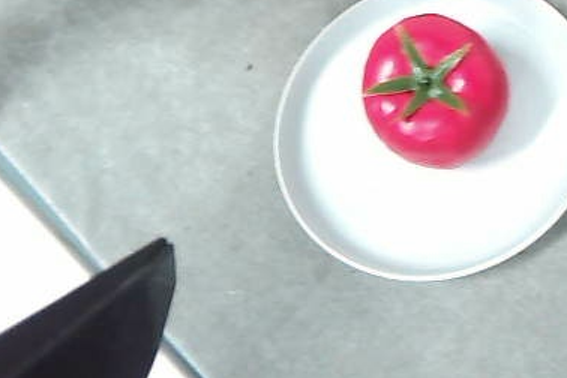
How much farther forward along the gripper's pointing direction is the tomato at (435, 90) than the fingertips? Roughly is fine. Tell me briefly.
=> 0.21 m in the pointing direction.
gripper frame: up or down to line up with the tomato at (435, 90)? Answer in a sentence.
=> Move the gripper down.
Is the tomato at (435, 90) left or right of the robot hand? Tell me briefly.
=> Right, judging by the image.
